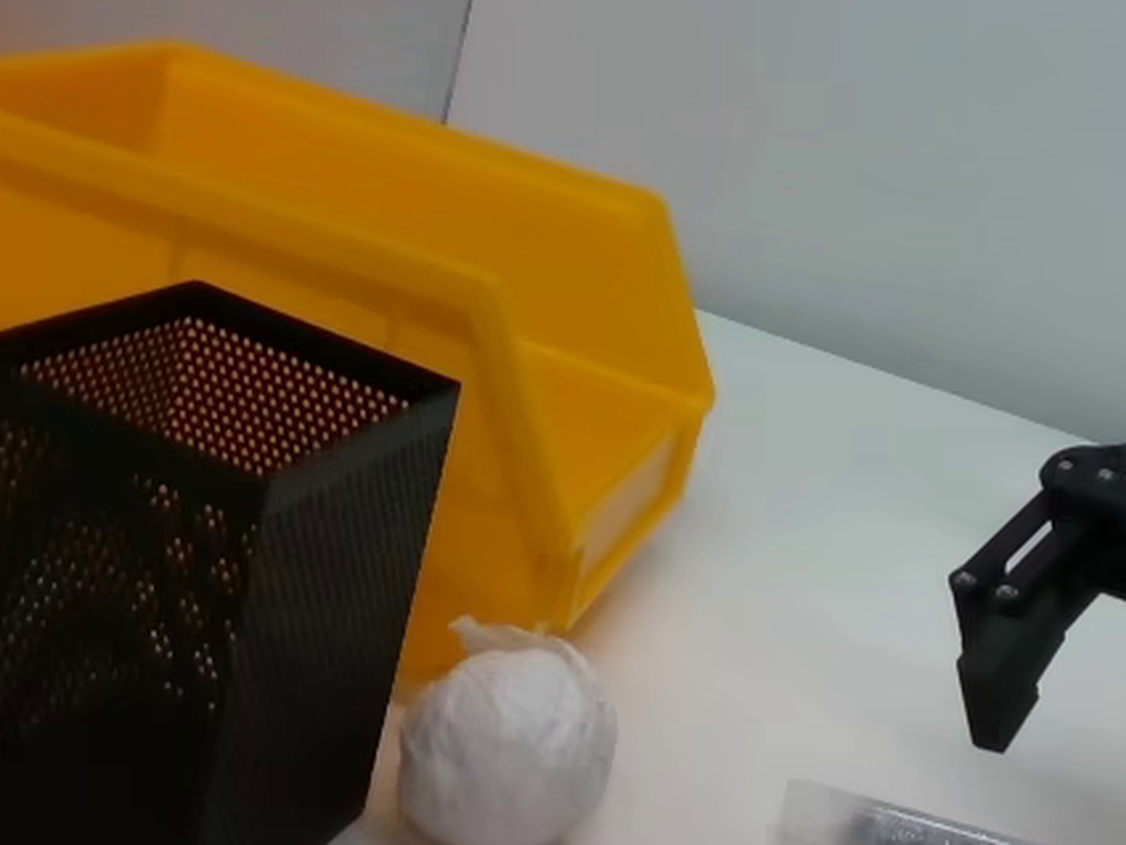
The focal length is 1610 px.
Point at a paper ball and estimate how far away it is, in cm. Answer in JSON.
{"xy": [510, 740], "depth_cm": 36.4}
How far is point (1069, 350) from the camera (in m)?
0.843
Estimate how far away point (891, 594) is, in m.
0.572
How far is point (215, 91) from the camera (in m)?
0.547
